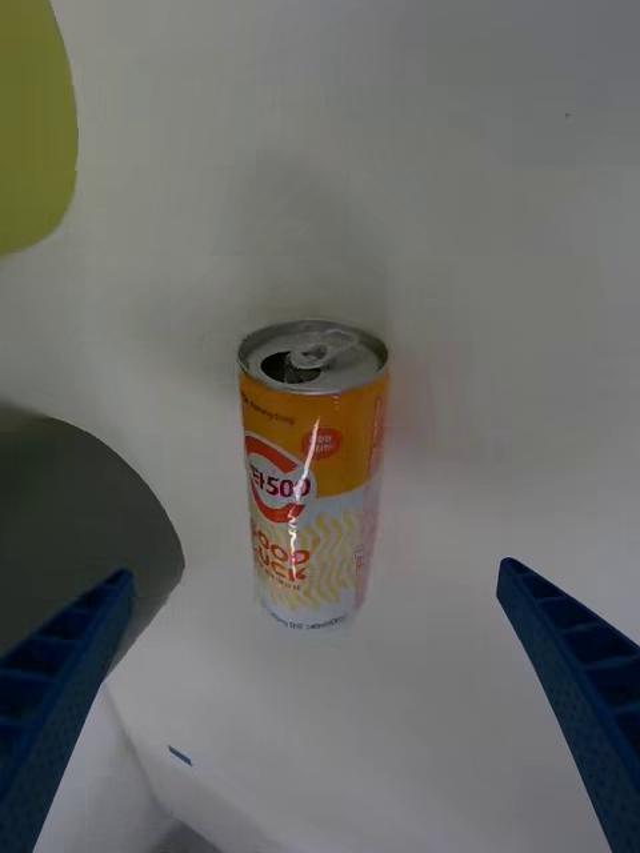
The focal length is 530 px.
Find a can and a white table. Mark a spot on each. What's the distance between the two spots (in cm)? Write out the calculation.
Can: pixel (314, 472), depth: about 17.7 cm
White table: pixel (507, 200), depth: about 15.2 cm
Offset across the image: about 10.0 cm
Depth offset = 17.7 - 15.2 = 2.5 cm
Total distance = sqrt(offset across the image^2 + depth offset^2) = sqrt(10.0^2 + 2.5^2) = 10.3 cm
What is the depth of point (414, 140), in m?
0.16
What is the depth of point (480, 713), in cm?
28.8
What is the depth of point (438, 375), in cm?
19.3
